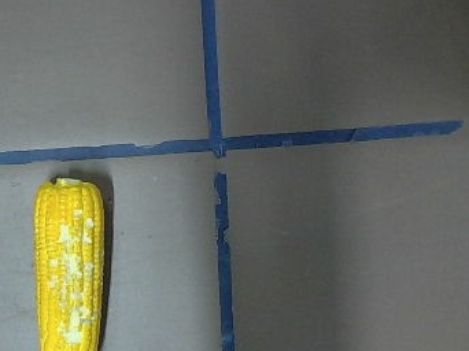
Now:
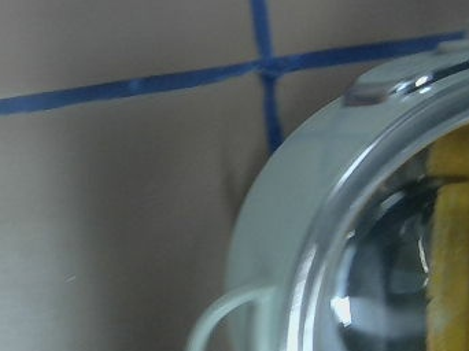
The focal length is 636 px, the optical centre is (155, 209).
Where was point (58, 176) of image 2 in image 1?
out of view
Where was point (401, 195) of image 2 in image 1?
out of view
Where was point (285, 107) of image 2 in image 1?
out of view
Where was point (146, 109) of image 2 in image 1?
out of view
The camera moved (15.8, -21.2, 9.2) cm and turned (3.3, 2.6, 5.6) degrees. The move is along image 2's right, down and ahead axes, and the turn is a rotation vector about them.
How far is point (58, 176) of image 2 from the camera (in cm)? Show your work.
Same point in image 1: out of view, so can't triangulate
Depth by eye ≈ 37.3 cm
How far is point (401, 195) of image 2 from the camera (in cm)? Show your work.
Same point in image 1: out of view, so can't triangulate
Depth by eye ≈ 34.3 cm
